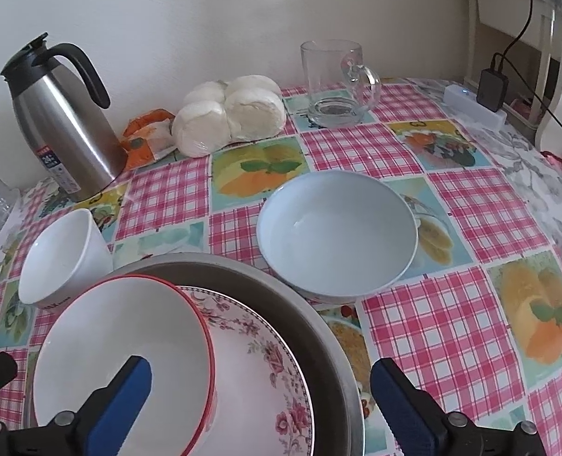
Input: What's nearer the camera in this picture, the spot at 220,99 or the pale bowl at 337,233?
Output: The pale bowl at 337,233.
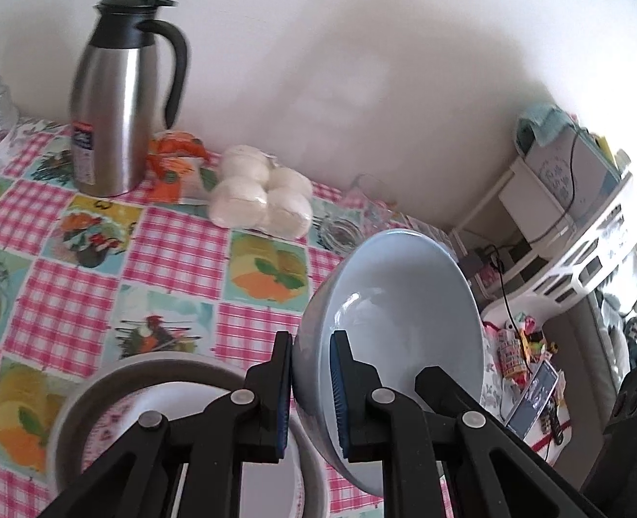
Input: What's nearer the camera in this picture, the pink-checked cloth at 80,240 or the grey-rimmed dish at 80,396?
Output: The grey-rimmed dish.
